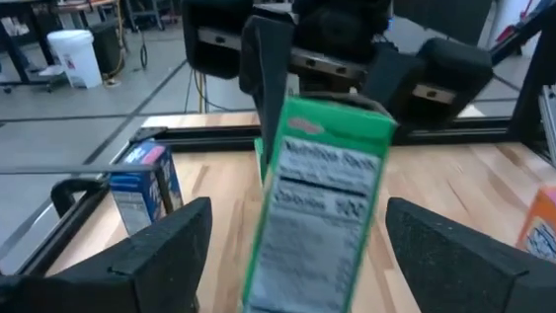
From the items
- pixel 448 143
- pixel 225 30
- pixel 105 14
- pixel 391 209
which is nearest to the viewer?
pixel 391 209

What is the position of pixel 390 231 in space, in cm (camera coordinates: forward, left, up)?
(10.5, -3.7, -2.4)

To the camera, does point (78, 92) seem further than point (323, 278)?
Yes

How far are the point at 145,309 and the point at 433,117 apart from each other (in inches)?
8.50

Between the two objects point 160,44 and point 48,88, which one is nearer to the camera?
point 48,88

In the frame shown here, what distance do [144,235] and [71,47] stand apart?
4.254 metres

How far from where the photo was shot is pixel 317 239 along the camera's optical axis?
0.119m

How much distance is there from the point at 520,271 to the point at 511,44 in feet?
1.917

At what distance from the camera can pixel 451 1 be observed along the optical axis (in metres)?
4.097

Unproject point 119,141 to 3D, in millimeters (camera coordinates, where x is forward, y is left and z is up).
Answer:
(2548, 1278, 120)

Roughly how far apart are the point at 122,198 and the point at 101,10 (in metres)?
5.209

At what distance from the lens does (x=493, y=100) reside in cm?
287.6

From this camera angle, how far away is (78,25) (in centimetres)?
421.8

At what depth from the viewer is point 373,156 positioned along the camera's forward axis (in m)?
0.115

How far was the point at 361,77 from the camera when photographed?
0.673 feet

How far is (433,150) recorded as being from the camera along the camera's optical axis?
1.898 feet

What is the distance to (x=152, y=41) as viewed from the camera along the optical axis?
5200 mm

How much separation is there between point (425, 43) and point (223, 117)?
58.1 centimetres

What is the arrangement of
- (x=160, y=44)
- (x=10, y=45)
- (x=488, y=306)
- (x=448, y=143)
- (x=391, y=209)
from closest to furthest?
(x=488, y=306) < (x=391, y=209) < (x=448, y=143) < (x=10, y=45) < (x=160, y=44)

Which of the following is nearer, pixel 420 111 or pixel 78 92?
pixel 420 111

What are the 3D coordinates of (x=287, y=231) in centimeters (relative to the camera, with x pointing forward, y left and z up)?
(11.9, -0.4, -2.8)

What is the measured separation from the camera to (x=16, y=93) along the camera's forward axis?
3691 millimetres

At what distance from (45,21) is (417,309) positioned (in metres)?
4.832
